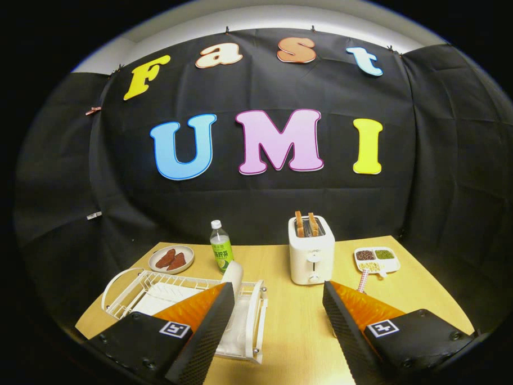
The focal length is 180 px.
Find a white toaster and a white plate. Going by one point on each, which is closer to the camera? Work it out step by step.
White toaster: at (311, 248), depth ≈ 44.7 cm
White plate: at (180, 249), depth ≈ 68.2 cm
Comparison: 44.7 < 68.2
Closer: white toaster
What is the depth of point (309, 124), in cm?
68.2
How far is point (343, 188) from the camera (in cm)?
79.1
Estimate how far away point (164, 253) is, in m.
0.650
